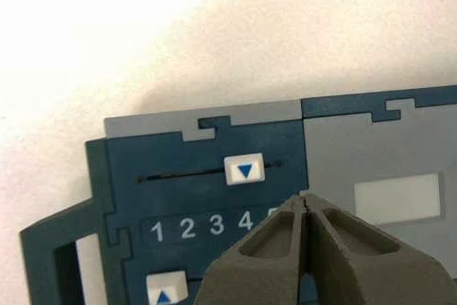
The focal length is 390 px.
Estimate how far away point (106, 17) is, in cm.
26.9
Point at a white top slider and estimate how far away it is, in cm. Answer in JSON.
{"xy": [243, 168], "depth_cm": 19.4}
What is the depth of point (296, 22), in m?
0.285
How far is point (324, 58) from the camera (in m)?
0.289
